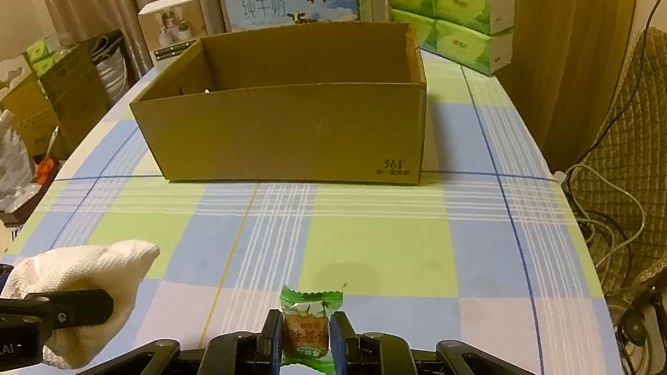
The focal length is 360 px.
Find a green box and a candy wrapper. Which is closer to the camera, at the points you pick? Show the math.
Green box: at (484, 53), depth: about 52.2 cm
Candy wrapper: at (308, 312), depth: about 14.5 cm
Comparison: 14.5 < 52.2
Closer to the camera: candy wrapper
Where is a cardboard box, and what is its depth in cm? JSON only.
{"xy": [319, 100], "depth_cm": 32.9}
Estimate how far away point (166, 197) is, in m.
0.44
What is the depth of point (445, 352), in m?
0.08
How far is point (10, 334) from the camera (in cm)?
9.7
